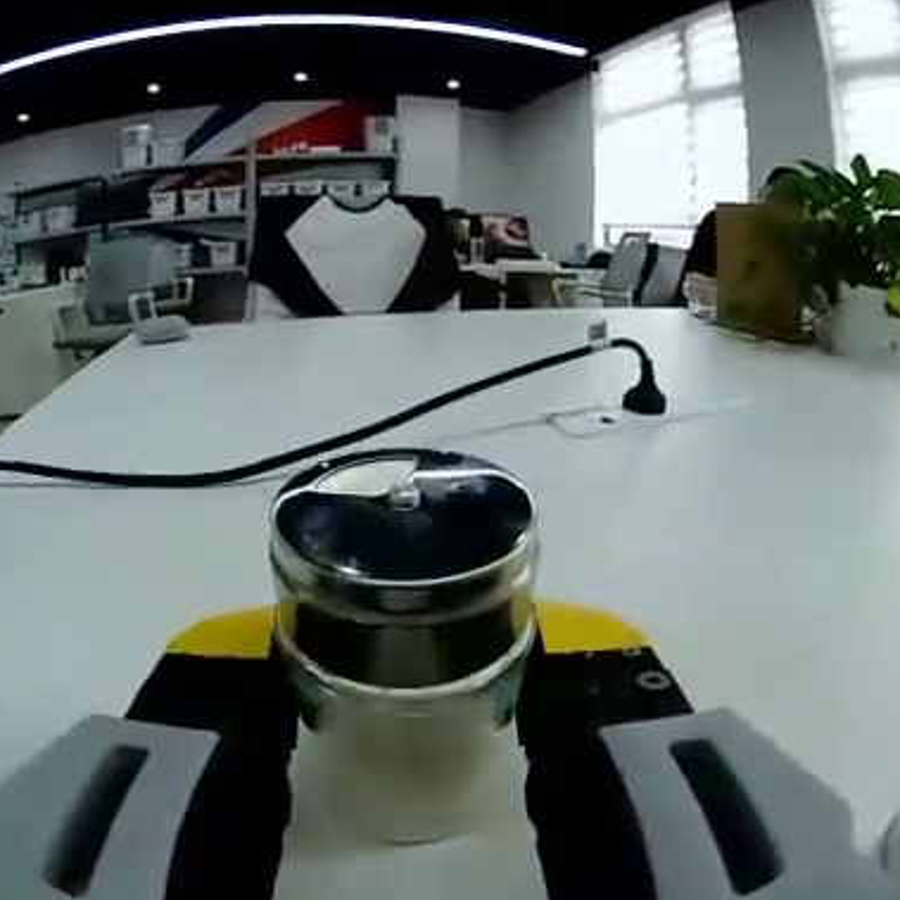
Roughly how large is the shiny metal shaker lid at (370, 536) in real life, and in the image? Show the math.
Actual size ≈ 4.5 cm
Edge pixels: (271, 536), (535, 536)
Size in the image = 535 - 271 = 264 px
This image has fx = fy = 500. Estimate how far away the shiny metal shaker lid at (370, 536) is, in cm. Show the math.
Distance = focal length * actual size / size in the image = 500 * 4.5 / 264 = 8.5 cm
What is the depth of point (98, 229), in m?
3.09
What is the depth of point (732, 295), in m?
0.79
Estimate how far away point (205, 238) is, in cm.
432.9
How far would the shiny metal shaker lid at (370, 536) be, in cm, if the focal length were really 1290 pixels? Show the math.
Distance = focal length * actual size / size in the image = 1290 * 4.5 / 264 = 22.0 cm
